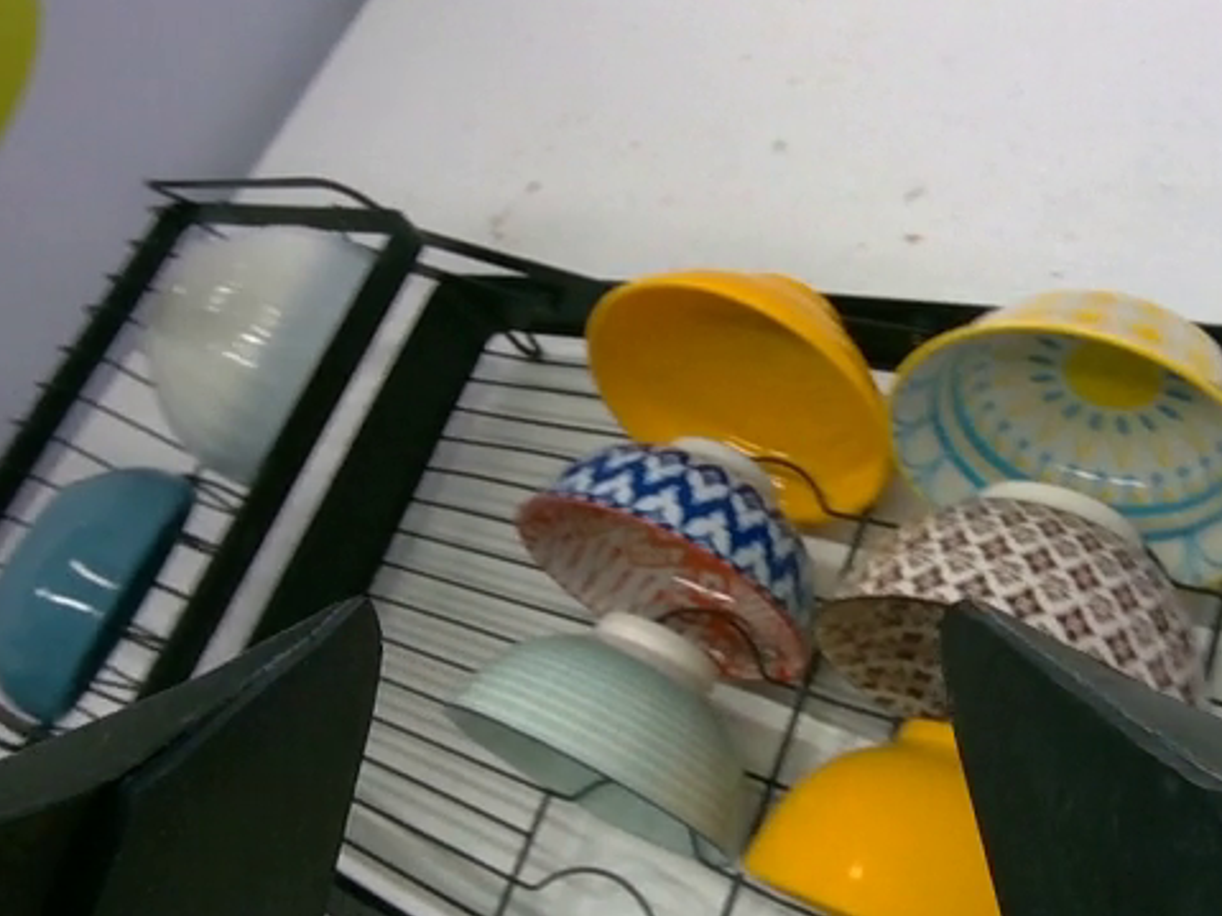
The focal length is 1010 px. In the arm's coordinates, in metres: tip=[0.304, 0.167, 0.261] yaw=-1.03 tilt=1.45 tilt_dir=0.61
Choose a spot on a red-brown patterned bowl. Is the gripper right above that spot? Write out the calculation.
Red-brown patterned bowl: at (1037, 552)
Where the gripper would land: (906, 822)
Offset right in the image ~ 0.043 m
Offset up in the image ~ 0.063 m
Image right, in the arm's axes = (cos(yaw), sin(yaw)) = (cos(-1.03), sin(-1.03)) = (0.515, -0.857)
Image up, in the arm's axes = (-sin(yaw), cos(yaw)) = (0.857, 0.515)
Move = offset right * image right + offset up * image up = 0.043 * (0.515, -0.857) + 0.063 * (0.857, 0.515) = (0.076, -0.004) m
Target = tip + move = (0.304, 0.167) + (0.076, -0.004) = (0.380, 0.163) m
Distance to move = sqrt(0.076**2 + (-0.004)**2) = 0.076 m
Lined up (within 0.02 m)? 0.076 >= 0.02, so no
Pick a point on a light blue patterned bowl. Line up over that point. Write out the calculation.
Light blue patterned bowl: at (600, 715)
Where the gripper would land: (906, 822)
Offset right in the image ~ -0.089 m
Offset up in the image ~ 0.042 m
Image right, in the arm's axes = (cos(yaw), sin(yaw)) = (cos(-1.03), sin(-1.03)) = (0.515, -0.857)
Image up, in the arm's axes = (-sin(yaw), cos(yaw)) = (0.857, 0.515)
Move = offset right * image right + offset up * image up = -0.089 * (0.515, -0.857) + 0.042 * (0.857, 0.515) = (-0.010, 0.098) m
Target = tip + move = (0.304, 0.167) + (-0.010, 0.098) = (0.294, 0.265) m
Distance to move = sqrt((-0.010)**2 + 0.098**2) = 0.099 m
Lined up before the move (within 0.02 m)? 0.099 >= 0.02, so no
